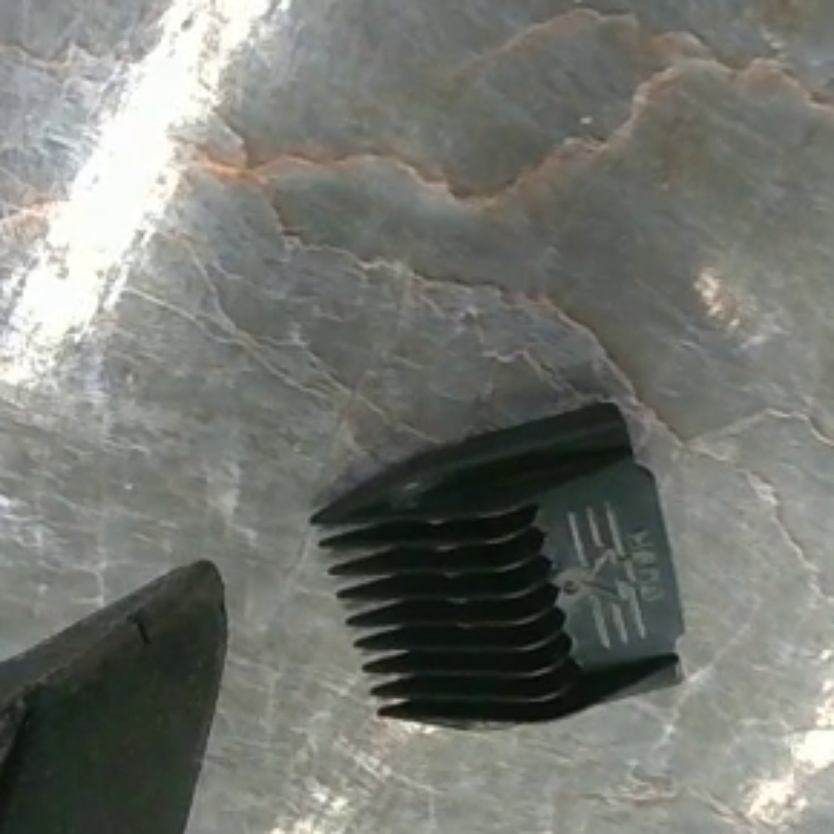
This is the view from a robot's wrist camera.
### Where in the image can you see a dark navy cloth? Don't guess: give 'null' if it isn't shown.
null

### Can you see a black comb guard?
yes

